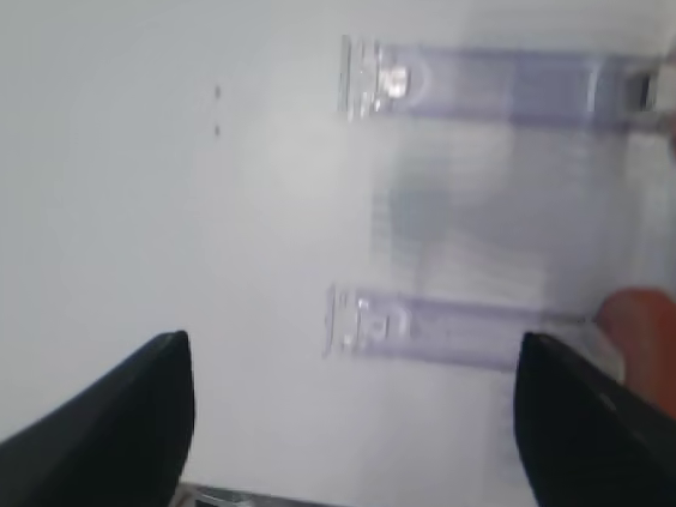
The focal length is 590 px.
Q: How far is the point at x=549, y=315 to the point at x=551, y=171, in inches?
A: 2.8 inches
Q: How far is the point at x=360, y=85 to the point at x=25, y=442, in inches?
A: 9.1 inches
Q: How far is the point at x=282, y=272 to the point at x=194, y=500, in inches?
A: 6.0 inches
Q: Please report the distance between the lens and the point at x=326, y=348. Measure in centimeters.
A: 31.2 centimeters
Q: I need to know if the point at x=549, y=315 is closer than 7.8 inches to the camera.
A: no
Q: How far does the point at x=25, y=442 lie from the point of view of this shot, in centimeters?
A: 8.0 centimeters
